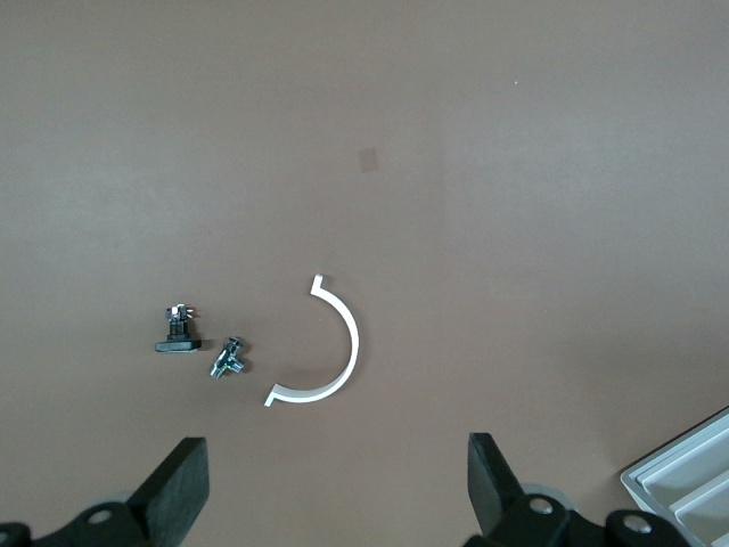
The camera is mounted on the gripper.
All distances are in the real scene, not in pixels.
Measure the spot at pixel (100, 186) to the spot at pixel (327, 489), straight line. Roughly is fine.
Between the spot at pixel (100, 186) and the spot at pixel (327, 489), the distance is 530mm.
I want to know how far the spot at pixel (31, 26) is from the camera. Roughly is fine.
Looking through the camera, the spot at pixel (31, 26) is about 575mm away.
Where along the depth axis is the spot at pixel (100, 186), counting from the camera? Roughly is fine.
The camera sees the spot at pixel (100, 186) at a depth of 596mm.
Find the distance between the spot at pixel (327, 489) and the camera. Roughly is fine.
Measured from the camera, the spot at pixel (327, 489) is 637mm away.
Along the viewing direction, how far away is the spot at pixel (271, 324)? Roughly is fine.
In this image, the depth of the spot at pixel (271, 324) is roughly 612mm.
